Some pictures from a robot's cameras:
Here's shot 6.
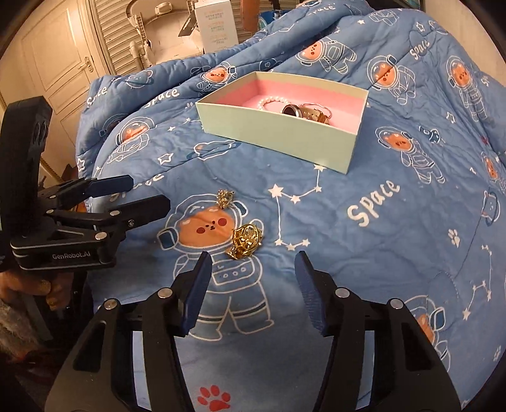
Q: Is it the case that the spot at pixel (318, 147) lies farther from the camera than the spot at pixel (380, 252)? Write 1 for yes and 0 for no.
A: 1
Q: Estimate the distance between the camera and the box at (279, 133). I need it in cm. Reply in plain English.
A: Estimated at 19.0 centimetres.
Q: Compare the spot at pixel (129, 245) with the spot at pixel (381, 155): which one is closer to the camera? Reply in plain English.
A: Looks like the spot at pixel (129, 245).
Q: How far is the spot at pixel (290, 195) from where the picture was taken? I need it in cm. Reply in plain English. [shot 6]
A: 17.2 centimetres.
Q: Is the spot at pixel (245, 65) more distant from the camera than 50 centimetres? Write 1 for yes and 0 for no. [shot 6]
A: 0
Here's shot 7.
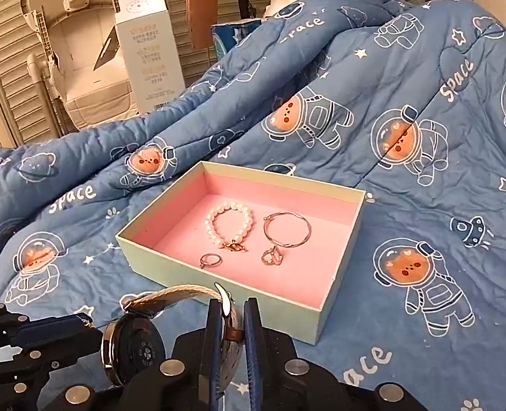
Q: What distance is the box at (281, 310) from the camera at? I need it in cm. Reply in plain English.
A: The camera is 20.6 centimetres from the box at (281, 310).
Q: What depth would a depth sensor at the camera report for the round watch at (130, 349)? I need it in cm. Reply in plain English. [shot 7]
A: 12.7 centimetres.
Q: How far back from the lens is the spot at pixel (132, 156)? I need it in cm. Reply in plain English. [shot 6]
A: Roughly 23.3 centimetres from the viewpoint.
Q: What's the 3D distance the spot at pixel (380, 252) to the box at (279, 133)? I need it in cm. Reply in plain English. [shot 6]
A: Estimated: 14.8 centimetres.
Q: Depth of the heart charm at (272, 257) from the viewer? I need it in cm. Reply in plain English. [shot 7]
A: 29.5 centimetres, roughly.
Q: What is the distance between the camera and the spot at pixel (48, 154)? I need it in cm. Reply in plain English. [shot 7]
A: Its depth is about 34.5 centimetres.
